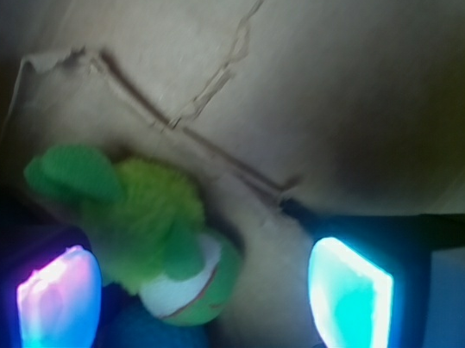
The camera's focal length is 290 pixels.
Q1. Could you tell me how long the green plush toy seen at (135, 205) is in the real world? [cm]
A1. 6.7

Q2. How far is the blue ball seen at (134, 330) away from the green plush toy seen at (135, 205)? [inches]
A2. 1.9

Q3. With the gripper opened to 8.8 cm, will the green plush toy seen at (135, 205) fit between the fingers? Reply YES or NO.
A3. YES.

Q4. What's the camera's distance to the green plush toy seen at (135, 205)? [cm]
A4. 7.9

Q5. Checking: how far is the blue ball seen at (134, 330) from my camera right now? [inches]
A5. 3.7

